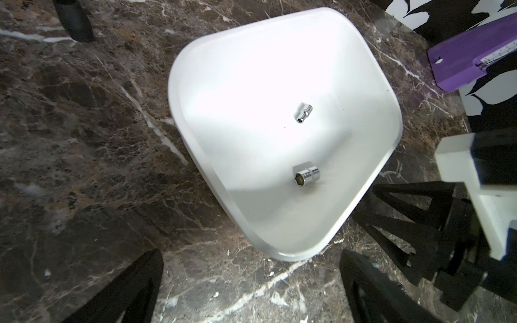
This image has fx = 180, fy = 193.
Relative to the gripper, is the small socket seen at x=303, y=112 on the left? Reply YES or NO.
NO
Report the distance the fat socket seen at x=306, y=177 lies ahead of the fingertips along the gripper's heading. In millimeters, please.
About 102 mm.
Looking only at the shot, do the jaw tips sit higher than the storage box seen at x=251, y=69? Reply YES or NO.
NO.
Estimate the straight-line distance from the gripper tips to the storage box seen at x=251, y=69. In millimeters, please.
My estimate: 167 mm.
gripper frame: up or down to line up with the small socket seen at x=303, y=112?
You'd move up.
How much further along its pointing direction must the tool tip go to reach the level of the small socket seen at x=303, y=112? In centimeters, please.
16.9 cm or so.
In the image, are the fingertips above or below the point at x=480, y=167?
The fingertips appear below the point at x=480, y=167 in the image.
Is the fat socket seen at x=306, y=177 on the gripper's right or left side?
Right, I think.
